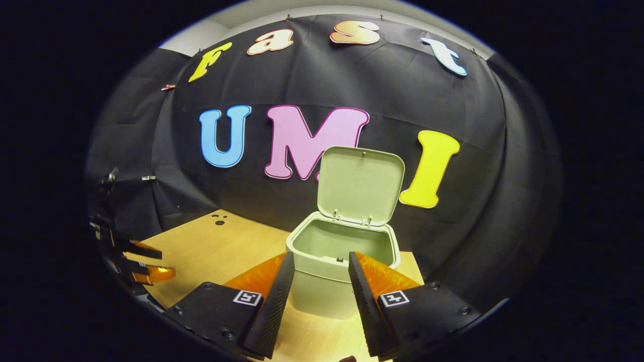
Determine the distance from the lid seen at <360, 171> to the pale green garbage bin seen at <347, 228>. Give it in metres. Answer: around 0.164 m
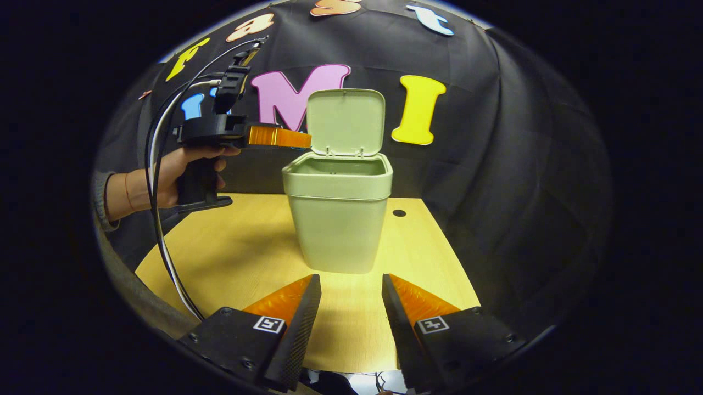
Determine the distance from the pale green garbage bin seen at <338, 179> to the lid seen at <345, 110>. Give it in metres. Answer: around 0.229 m
